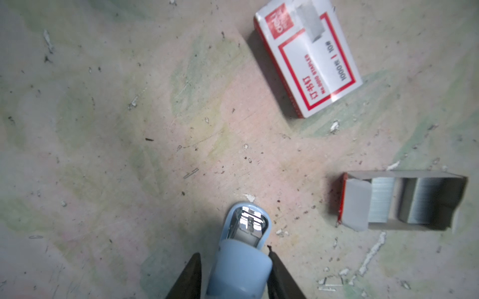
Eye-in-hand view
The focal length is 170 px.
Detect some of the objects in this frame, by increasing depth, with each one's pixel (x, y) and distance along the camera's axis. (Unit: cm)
1. white red staple box: [305, 40]; 7.8 cm
2. open cardboard box: [420, 200]; 9.4 cm

